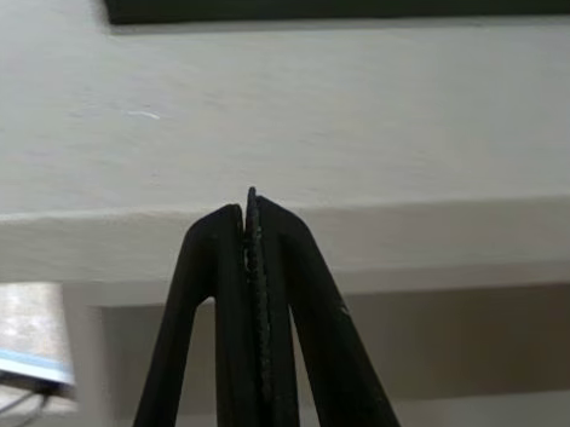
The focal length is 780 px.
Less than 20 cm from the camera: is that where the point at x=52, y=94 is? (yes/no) No
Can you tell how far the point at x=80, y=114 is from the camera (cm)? 38 cm
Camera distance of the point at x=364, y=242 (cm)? 35 cm
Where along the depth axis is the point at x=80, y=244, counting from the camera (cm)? 33 cm
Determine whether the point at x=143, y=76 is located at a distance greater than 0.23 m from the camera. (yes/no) Yes
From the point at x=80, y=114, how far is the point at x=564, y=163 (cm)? 23 cm
